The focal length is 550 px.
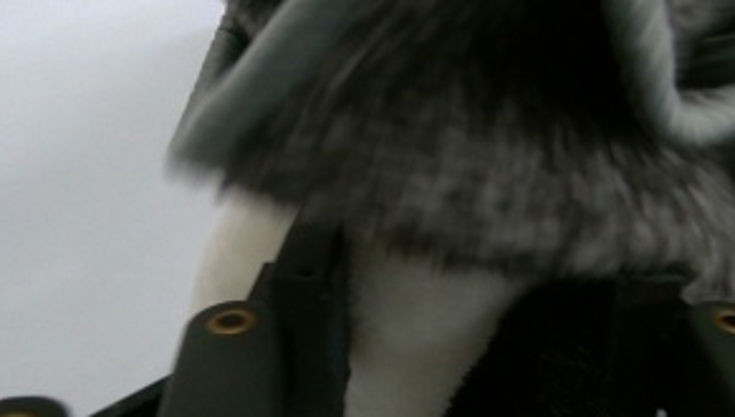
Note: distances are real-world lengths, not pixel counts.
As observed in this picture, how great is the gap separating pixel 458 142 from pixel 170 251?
0.148 meters

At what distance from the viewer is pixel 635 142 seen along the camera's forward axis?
0.090 meters

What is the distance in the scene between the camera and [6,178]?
0.652ft

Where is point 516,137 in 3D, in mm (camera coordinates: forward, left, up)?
(85, -24, 11)

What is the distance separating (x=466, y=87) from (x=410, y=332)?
4.0 centimetres

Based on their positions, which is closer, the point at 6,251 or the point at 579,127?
the point at 579,127

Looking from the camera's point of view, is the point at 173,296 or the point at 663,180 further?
the point at 173,296

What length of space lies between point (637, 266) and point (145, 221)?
17.7 cm

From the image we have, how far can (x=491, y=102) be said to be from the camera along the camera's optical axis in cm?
8.4

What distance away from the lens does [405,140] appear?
0.083m

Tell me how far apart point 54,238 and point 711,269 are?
194 mm

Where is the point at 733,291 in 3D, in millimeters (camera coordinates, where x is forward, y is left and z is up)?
(96, -68, -15)

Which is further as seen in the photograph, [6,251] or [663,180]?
[6,251]

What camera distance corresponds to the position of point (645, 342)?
0.242 ft

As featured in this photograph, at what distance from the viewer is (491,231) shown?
0.084 m

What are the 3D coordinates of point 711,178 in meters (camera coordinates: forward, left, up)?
(0.095, -0.062, 0.005)

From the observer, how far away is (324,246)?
0.273ft

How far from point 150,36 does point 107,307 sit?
0.134 meters

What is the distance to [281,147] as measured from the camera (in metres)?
0.084

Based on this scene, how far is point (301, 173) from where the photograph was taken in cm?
8.4

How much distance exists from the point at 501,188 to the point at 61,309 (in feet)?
0.510
